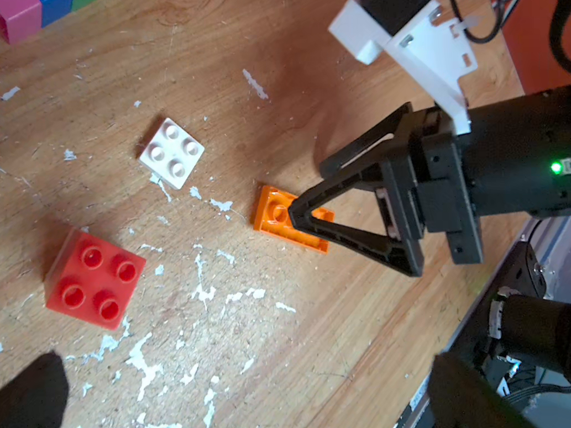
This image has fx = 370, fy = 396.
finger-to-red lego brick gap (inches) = 3.7
